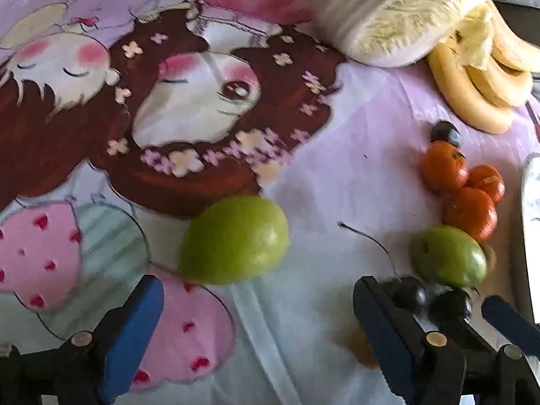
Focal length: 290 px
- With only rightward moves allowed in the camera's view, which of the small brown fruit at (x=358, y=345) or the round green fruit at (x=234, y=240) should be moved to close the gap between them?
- The round green fruit
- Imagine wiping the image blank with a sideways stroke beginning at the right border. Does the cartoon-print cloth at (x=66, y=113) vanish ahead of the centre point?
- No
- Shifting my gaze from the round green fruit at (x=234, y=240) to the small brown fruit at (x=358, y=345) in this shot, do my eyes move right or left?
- Right
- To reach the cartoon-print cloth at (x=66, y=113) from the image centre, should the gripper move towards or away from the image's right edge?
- Away from
